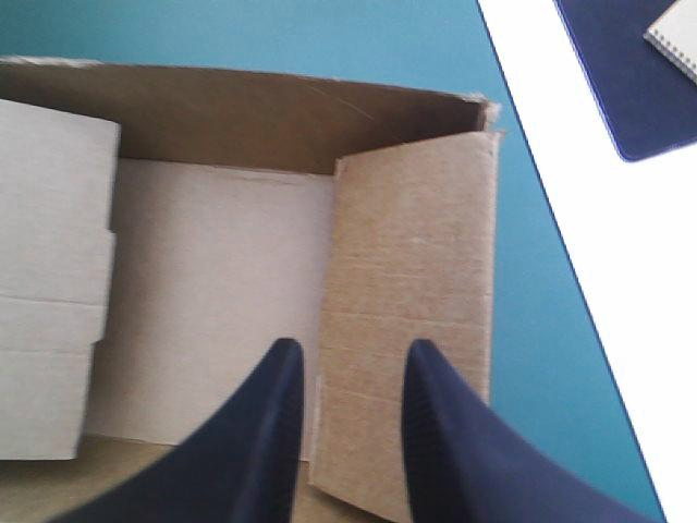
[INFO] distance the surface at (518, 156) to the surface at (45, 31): 32.8 centimeters
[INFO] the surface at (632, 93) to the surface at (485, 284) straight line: 21.2 centimeters
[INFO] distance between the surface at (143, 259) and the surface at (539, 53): 28.8 centimeters
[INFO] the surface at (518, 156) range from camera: 34.1 centimeters
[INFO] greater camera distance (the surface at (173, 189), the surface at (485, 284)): The surface at (173, 189)
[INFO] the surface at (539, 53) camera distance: 35.3 centimeters
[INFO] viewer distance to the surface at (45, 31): 37.1 centimeters
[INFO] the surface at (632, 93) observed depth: 34.5 centimeters
